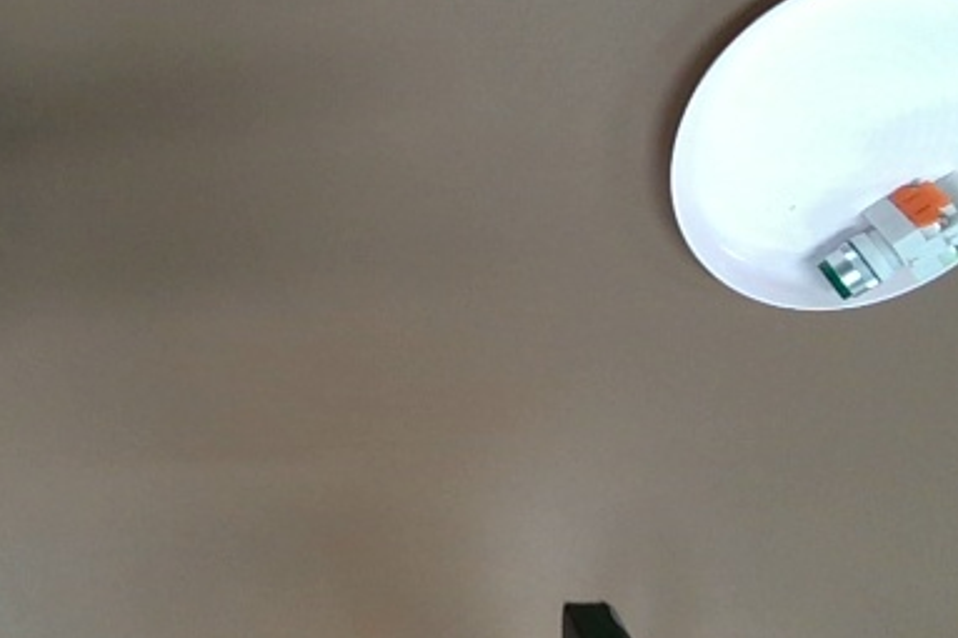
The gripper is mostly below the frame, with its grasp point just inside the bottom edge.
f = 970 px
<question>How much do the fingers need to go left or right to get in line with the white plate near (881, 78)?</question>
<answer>Right by 11.1 inches.</answer>
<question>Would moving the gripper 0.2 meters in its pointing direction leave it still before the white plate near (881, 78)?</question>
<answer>Yes.</answer>
